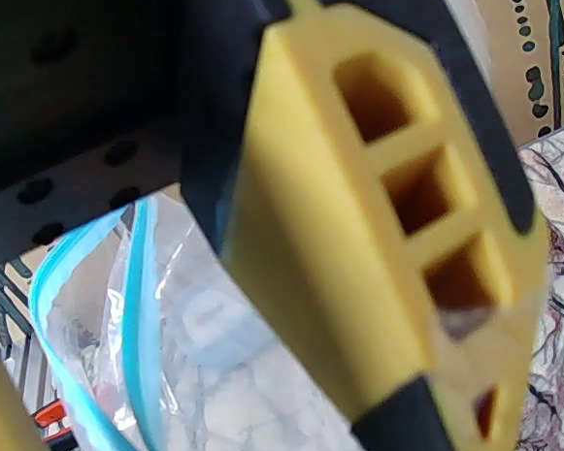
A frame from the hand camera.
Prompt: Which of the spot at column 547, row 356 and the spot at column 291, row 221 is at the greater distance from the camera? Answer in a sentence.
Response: Depth comparison of the spot at column 547, row 356 and the spot at column 291, row 221: the farther is the spot at column 547, row 356.

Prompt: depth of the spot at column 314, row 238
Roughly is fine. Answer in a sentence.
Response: The spot at column 314, row 238 appears at a camera distance of 77 millimeters.

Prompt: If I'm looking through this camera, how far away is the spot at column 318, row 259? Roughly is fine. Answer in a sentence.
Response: Measured from the camera, the spot at column 318, row 259 is 77 millimeters away.

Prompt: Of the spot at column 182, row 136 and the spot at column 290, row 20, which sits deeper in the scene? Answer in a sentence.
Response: Comparing how far the spot at column 182, row 136 and the spot at column 290, row 20 are from the camera, the farther is the spot at column 182, row 136.

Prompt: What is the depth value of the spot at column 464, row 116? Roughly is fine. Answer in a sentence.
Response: The spot at column 464, row 116 is at a depth of 76 millimeters.

